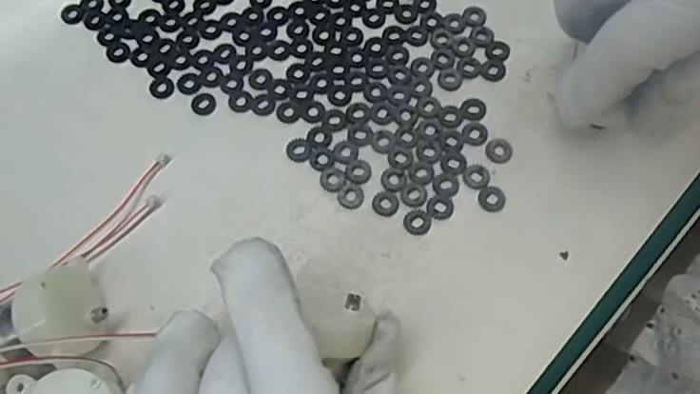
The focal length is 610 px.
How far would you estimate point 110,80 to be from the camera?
0.886 ft

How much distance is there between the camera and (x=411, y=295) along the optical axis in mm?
230

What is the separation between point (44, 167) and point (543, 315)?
0.21m

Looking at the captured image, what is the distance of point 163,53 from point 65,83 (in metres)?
0.04

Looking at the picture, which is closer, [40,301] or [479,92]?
[40,301]

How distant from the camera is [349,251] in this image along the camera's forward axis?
0.24 metres

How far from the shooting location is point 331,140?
255 mm

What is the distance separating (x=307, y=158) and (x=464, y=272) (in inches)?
3.10

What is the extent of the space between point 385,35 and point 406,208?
84 millimetres

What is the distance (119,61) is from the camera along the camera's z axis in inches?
10.75

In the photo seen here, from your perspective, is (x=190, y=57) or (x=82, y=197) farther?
(x=190, y=57)

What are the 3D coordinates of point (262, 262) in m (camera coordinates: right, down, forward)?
(-0.027, 0.020, 0.188)

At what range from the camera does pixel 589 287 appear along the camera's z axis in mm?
228

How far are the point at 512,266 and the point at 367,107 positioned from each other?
89 mm

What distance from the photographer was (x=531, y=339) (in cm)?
22.3

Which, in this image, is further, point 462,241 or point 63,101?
point 63,101

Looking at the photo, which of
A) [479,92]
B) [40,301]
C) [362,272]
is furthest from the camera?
[479,92]

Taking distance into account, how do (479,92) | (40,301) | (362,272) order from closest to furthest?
(40,301)
(362,272)
(479,92)

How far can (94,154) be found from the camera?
0.26 metres

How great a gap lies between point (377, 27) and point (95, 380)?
18.4 cm

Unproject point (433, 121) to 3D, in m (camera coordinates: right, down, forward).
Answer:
(0.035, -0.032, 0.257)

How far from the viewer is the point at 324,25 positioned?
0.28 m

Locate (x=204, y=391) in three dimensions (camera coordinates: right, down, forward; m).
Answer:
(-0.044, 0.059, 0.182)
